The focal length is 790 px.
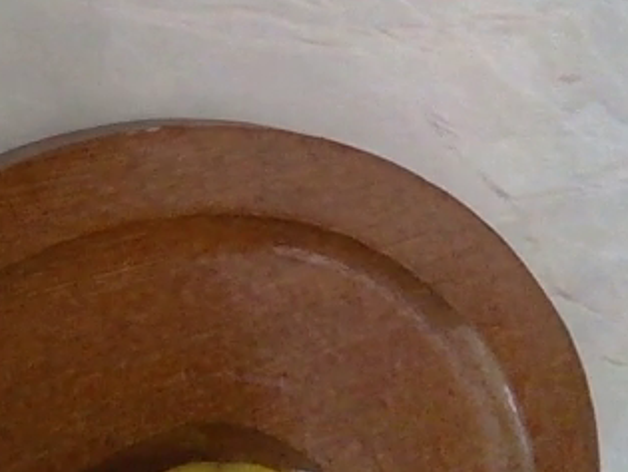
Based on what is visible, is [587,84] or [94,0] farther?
[587,84]

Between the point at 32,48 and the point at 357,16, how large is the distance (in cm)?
3.8

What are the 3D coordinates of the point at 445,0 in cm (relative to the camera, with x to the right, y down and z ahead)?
(1.6, -2.9, 9.8)

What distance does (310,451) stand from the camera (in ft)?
0.298

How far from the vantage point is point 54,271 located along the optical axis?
7.4cm

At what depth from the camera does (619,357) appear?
0.121 meters

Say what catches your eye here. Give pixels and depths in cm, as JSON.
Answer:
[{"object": "round wooden coaster", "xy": [188, 291], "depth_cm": 8.0}]

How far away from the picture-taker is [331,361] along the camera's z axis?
0.291ft

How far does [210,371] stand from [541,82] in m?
0.058

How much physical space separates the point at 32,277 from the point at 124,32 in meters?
0.029

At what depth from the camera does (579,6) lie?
10.7 cm

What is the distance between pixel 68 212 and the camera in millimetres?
73

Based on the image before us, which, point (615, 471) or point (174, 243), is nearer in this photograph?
point (174, 243)

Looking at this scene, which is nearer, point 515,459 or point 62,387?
point 62,387

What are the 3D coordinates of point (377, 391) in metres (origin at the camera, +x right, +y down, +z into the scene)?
(0.007, 0.018, 0.092)

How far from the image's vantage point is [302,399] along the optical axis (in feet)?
0.290

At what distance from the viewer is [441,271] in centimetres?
9.1
